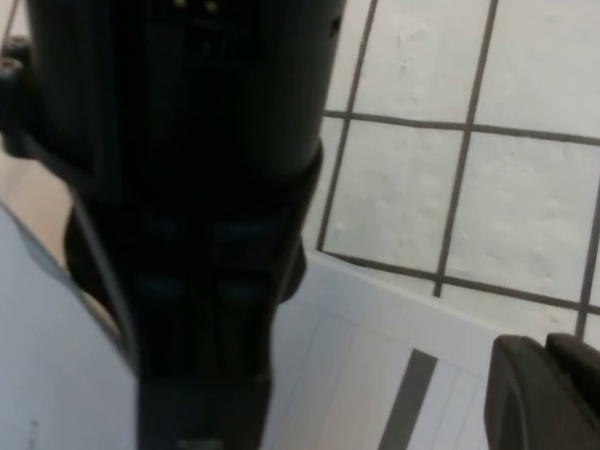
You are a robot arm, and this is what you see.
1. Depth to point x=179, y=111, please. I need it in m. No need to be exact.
0.10 meters.
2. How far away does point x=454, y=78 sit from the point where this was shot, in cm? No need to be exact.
21 centimeters.
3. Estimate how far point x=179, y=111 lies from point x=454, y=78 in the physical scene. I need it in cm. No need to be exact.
13 centimeters.
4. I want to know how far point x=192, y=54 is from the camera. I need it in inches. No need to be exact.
4 inches.
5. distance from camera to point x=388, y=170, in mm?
211 millimeters.
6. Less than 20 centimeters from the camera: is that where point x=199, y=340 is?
Yes.
